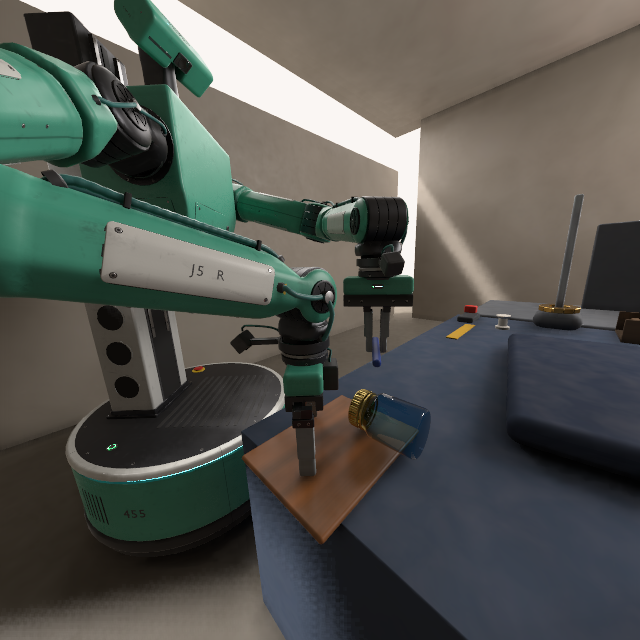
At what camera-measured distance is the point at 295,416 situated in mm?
283

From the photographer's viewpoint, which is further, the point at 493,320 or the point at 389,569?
the point at 493,320

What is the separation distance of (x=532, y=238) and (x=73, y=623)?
295.3 cm

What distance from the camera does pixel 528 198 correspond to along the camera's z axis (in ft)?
6.448

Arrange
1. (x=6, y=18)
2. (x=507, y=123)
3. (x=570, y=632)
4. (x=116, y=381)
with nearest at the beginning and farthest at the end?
(x=570, y=632), (x=116, y=381), (x=6, y=18), (x=507, y=123)

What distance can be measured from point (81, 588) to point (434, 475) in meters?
0.799

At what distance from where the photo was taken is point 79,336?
1.078 metres

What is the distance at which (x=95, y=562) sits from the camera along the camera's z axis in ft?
1.907

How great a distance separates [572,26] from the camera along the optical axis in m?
1.474

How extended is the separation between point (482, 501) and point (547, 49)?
2.757 m

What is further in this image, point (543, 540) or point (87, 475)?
point (87, 475)

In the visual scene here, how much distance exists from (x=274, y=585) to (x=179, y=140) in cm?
84.5

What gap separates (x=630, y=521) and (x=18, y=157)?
71.1cm

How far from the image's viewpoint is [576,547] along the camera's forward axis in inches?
9.03

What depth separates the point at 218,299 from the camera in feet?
0.703

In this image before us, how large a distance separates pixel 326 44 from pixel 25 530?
257.1cm

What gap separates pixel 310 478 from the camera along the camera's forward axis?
1.001ft

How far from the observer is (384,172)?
8.250 feet

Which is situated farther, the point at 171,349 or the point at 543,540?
the point at 171,349

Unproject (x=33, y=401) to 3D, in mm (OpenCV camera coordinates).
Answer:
(-1173, 334, 1008)

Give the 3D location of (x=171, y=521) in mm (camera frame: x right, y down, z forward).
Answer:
(-322, 437, 533)

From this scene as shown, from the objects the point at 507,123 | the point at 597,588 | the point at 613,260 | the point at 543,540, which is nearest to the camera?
the point at 597,588

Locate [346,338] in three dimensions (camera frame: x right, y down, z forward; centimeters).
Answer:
(23.5, 16.4, 218.4)
